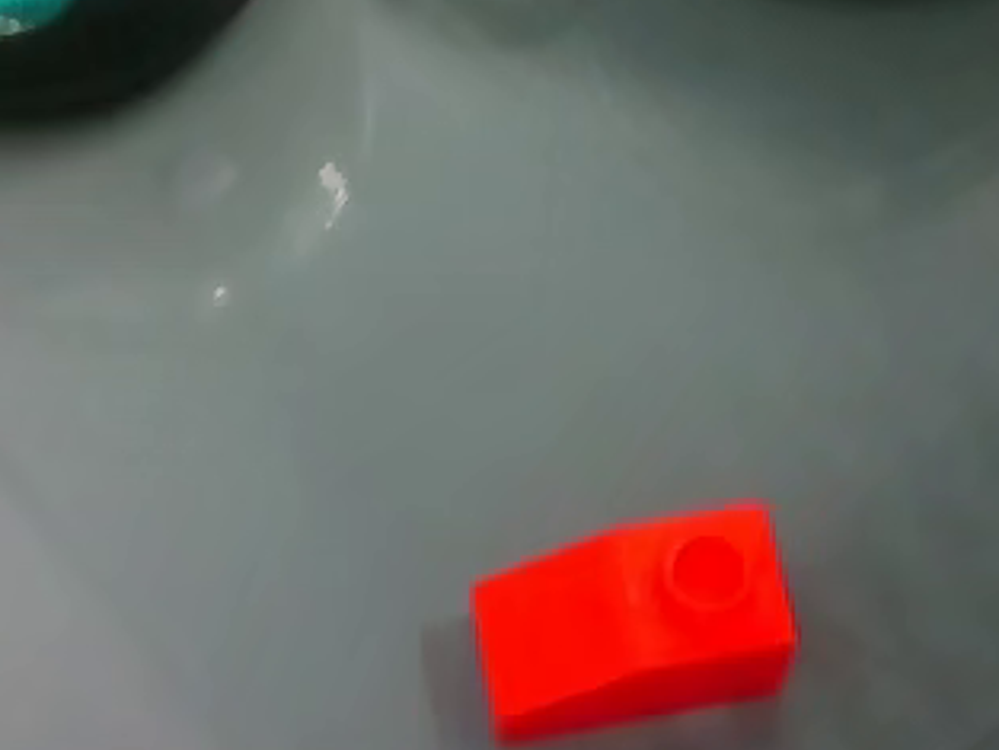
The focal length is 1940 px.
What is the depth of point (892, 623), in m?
0.214
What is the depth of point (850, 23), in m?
0.243
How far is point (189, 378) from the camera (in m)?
0.230
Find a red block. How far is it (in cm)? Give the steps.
Position in the image: (633, 620)
Opposite edges: (476, 654), (786, 593)
Span in the image = √((786 − 476)² + (654 − 593)²) = 316 px
Physical span ≈ 3.3 cm
Depth = focal length × physical span / span in the image = 1940 × 3.3 / 316 = 20.3 cm
